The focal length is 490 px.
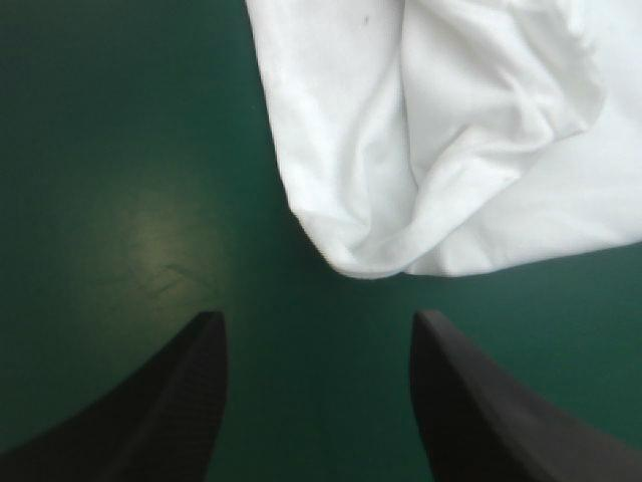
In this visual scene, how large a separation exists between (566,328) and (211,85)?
0.156 m

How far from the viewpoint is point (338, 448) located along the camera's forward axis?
0.193 metres

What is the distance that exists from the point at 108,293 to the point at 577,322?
0.175 m

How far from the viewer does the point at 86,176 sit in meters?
0.187

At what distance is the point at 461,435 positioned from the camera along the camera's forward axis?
0.277 feet

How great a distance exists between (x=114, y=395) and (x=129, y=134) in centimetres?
12.5

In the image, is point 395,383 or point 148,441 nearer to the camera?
point 148,441

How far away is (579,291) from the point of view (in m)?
0.181

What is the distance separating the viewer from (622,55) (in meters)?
0.170

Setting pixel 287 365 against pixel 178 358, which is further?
pixel 287 365

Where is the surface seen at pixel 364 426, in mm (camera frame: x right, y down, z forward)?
(18, 80, 191)

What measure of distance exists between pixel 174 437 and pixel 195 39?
0.140 m

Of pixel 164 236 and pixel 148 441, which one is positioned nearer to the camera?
pixel 148 441

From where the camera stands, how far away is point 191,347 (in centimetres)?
9.6

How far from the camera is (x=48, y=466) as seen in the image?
0.060 meters

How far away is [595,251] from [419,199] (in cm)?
7.3

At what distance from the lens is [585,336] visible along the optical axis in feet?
0.598

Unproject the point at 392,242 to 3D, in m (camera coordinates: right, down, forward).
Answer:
(0.024, 0.008, 0.155)

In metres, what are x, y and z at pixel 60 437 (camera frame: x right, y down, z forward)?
(-0.035, 0.030, 0.068)

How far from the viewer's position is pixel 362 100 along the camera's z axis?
6.94 inches

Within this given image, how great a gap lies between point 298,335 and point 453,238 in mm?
68
